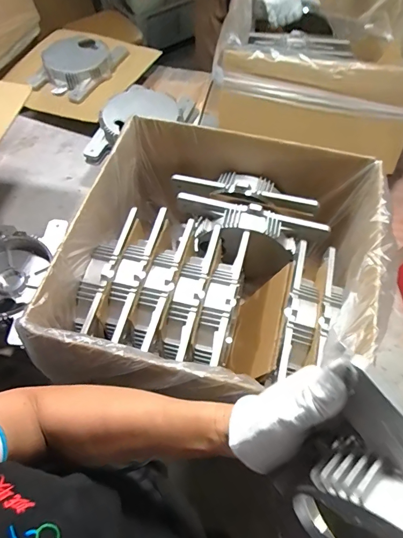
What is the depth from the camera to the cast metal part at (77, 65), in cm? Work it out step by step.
Edge pixels: (28, 83), (127, 50)
Physical size parallel to the image plane ≈ 29.8 cm
Size in the image = √((127 - 28)² + (83 - 50)²) = 104 px
Focal length ≈ 370 px
Depth = focal length · physical size / size in the image = 370 · 29.8 / 104 = 106.0 cm
